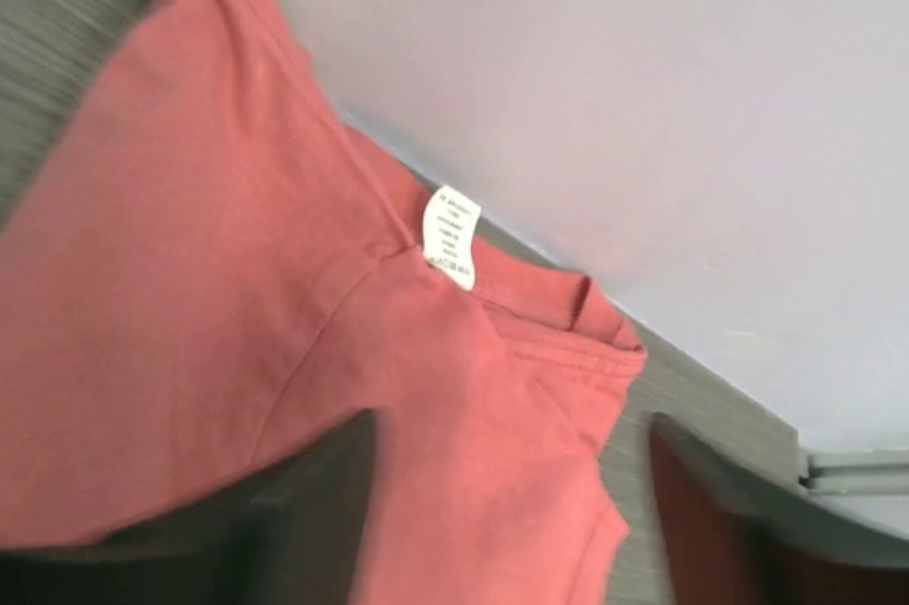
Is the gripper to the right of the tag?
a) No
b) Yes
b) Yes

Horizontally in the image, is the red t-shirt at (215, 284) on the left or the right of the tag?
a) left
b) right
a) left

